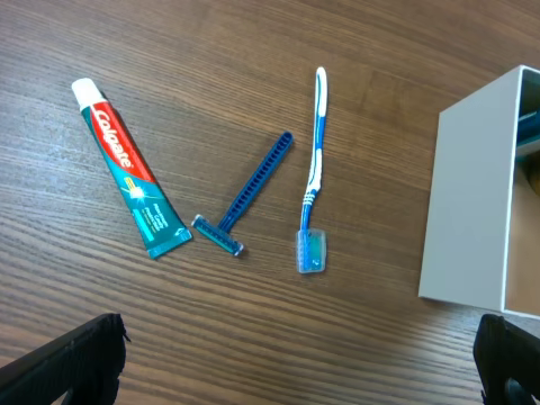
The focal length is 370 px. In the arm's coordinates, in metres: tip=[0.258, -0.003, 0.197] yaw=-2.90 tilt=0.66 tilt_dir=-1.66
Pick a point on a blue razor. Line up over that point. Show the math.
Blue razor: at (215, 232)
Going straight down, the gripper lands at: (237, 284)
Gap right in the image: about -0.020 m
Gap up in the image: about 0.041 m
Image right, in the arm's axes = (cos(yaw), sin(yaw)) = (cos(-2.90), sin(-2.90)) = (-0.971, -0.239)
Image up, in the arm's axes = (-sin(yaw), cos(yaw)) = (0.239, -0.971)
Move = gap right * image right + gap up * image up = -0.020 * (-0.971, -0.239) + 0.041 * (0.239, -0.971) = (0.029, -0.035) m
New position = tip + move = (0.258, -0.003) + (0.029, -0.035) = (0.287, -0.038) m
Distance to move = sqrt(0.029^2 + (-0.035)^2) = 0.045 m
Lined up already (within 0.02 m)? 0.045 >= 0.02, so no
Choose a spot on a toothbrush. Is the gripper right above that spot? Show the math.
Toothbrush: at (309, 236)
Going straight down, the gripper lands at: (237, 284)
Gap right in the image: about 0.059 m
Gap up in the image: about 0.039 m
Image right, in the arm's axes = (cos(yaw), sin(yaw)) = (cos(-2.90), sin(-2.90)) = (-0.971, -0.239)
Image up, in the arm's axes = (-sin(yaw), cos(yaw)) = (0.239, -0.971)
Move = gap right * image right + gap up * image up = 0.059 * (-0.971, -0.239) + 0.039 * (0.239, -0.971) = (-0.048, -0.052) m
New position = tip + move = (0.258, -0.003) + (-0.048, -0.052) = (0.210, -0.055) m
Distance to move = sqrt((-0.048)^2 + (-0.052)^2) = 0.071 m
Lined up (within 0.02 m)? 0.071 >= 0.02, so no
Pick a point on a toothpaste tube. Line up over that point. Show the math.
Toothpaste tube: at (164, 232)
Going straight down, the gripper lands at: (237, 284)
Gap right in the image: about -0.058 m
Gap up in the image: about 0.040 m
Image right, in the arm's axes = (cos(yaw), sin(yaw)) = (cos(-2.90), sin(-2.90)) = (-0.971, -0.239)
Image up, in the arm's axes = (-sin(yaw), cos(yaw)) = (0.239, -0.971)
Move = gap right * image right + gap up * image up = -0.058 * (-0.971, -0.239) + 0.040 * (0.239, -0.971) = (0.066, -0.025) m
New position = tip + move = (0.258, -0.003) + (0.066, -0.025) = (0.324, -0.028) m
Distance to move = sqrt(0.066^2 + (-0.025)^2) = 0.071 m
Lined up already (within 0.02 m)? 0.071 >= 0.02, so no
